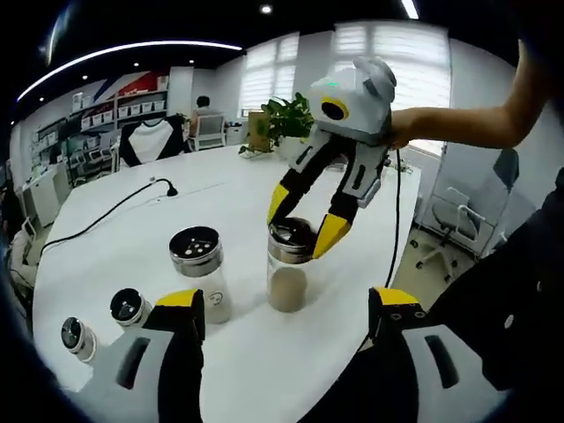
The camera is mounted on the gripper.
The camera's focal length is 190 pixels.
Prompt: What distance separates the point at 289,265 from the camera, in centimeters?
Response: 17.9 cm

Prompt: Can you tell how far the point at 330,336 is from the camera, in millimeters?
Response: 193 mm

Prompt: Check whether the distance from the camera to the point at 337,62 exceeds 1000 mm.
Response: Yes

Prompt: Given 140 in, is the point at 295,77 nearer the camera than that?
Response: Yes

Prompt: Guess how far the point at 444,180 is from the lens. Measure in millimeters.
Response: 1370 mm

